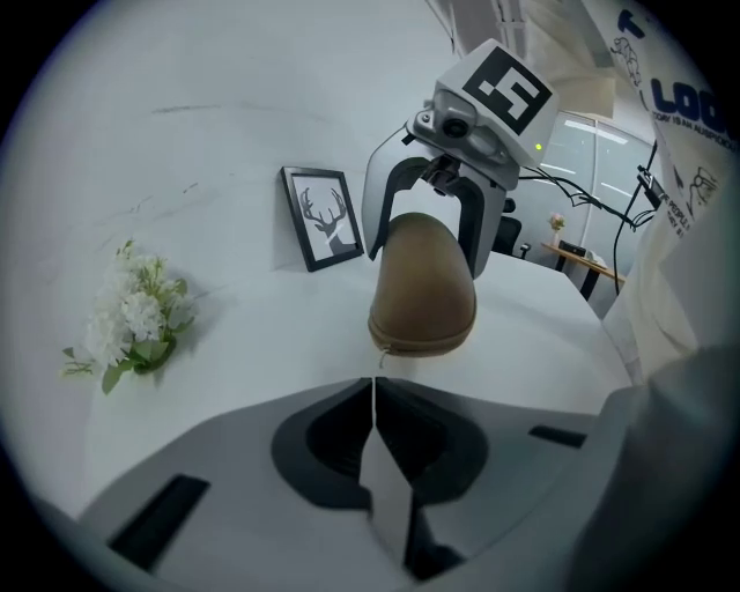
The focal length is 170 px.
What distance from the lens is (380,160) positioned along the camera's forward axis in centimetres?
11.2

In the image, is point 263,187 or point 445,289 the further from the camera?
point 263,187

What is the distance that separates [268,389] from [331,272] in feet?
0.793

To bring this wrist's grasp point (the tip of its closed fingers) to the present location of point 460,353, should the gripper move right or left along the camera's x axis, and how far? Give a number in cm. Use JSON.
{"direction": "right", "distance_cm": 7.7}

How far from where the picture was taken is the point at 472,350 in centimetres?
15.5

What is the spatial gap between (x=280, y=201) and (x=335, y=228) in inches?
5.02

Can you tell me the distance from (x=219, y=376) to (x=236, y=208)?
0.896ft

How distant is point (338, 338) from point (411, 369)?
0.256 ft

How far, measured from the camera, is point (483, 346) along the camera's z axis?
16.0 cm

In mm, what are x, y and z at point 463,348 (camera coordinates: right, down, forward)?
(90, 53, 158)

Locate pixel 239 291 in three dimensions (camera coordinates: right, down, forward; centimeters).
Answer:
(-22.0, -0.6, 25.0)

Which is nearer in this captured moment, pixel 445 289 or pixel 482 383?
pixel 445 289

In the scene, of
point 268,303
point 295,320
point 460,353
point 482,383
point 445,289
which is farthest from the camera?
point 268,303

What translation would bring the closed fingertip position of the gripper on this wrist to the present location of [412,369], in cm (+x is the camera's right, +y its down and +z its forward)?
(2.6, 0.9, 3.0)

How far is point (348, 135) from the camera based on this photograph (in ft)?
1.110

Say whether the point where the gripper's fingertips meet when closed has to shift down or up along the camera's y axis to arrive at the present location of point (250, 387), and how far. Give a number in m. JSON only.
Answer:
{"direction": "down", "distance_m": 0.022}

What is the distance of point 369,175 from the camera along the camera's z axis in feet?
0.388

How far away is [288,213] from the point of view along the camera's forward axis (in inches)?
12.38

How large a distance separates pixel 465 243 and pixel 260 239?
0.338 m

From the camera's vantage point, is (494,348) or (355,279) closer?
(494,348)

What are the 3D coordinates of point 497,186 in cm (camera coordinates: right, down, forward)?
(10.2, -8.9, 11.0)

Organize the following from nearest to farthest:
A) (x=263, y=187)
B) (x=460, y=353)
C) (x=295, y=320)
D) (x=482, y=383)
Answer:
(x=482, y=383), (x=460, y=353), (x=295, y=320), (x=263, y=187)

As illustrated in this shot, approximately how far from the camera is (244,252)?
0.907 ft

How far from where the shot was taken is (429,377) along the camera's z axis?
13.1 cm

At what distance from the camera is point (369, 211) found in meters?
0.128

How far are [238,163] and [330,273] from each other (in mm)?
260

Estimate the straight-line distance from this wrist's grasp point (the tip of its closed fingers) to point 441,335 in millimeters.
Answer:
46
